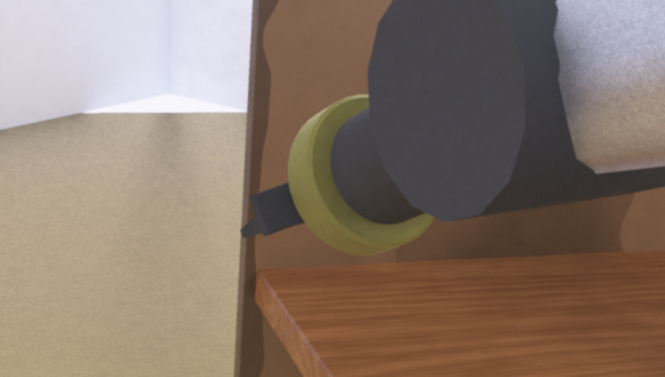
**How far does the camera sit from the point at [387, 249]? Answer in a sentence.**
The point at [387, 249] lies at roughly 0.61 meters from the camera.

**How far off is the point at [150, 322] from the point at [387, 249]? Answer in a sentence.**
The direct distance between the point at [387, 249] and the point at [150, 322] works out to 2.28 meters.

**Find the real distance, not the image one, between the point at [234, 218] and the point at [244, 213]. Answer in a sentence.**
The point at [234, 218] and the point at [244, 213] sit about 2.65 meters from each other.

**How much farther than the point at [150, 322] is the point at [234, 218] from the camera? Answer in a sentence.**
The camera's distance to the point at [234, 218] is greater than its distance to the point at [150, 322] by 0.79 meters.

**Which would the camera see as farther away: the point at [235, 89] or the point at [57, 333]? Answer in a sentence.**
Depth comparison of the point at [235, 89] and the point at [57, 333]: the farther is the point at [235, 89].

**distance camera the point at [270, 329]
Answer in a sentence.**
The estimated depth of the point at [270, 329] from the camera is 0.99 meters.

